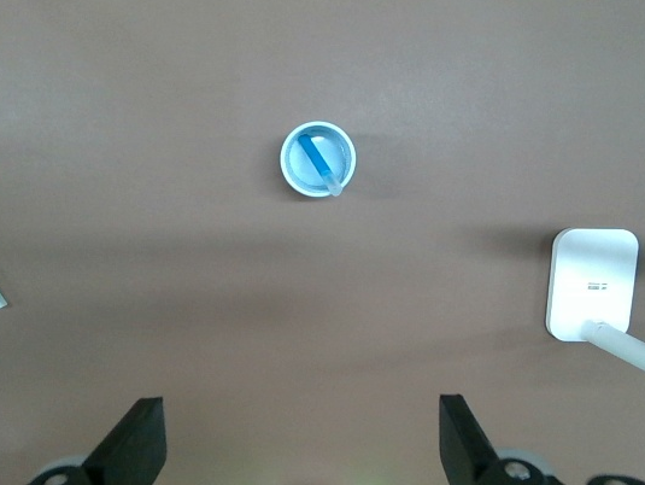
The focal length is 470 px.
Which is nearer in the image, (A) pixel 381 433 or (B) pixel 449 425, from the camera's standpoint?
(B) pixel 449 425

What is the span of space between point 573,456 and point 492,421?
0.482 ft

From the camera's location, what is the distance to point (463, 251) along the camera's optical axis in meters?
0.674

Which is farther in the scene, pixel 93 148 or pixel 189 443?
pixel 189 443

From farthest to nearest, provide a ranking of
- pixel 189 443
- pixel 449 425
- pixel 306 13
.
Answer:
1. pixel 189 443
2. pixel 306 13
3. pixel 449 425

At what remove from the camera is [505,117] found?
0.640m

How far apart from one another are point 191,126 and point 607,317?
2.150 feet

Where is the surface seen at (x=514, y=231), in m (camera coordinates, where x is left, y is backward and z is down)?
(-0.278, -0.668, -0.017)

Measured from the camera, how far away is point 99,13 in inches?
24.40

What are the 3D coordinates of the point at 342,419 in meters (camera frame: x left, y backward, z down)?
(-0.032, -0.720, 0.272)

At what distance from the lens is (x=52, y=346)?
701 millimetres

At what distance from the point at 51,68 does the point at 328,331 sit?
530 millimetres

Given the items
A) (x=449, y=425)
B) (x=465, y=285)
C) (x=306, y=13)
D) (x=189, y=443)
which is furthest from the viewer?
(x=189, y=443)

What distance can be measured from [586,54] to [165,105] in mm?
583

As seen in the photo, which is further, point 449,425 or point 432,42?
point 432,42

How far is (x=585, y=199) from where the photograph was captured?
65.9cm

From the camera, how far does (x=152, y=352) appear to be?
2.303 ft

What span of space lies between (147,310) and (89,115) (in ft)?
0.940

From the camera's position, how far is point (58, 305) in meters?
0.690

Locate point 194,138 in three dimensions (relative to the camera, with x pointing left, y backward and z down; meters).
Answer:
(0.177, -0.648, -0.145)

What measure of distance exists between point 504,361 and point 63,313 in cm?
66.2

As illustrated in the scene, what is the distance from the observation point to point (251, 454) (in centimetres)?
73.0

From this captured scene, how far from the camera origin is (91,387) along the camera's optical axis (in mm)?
712
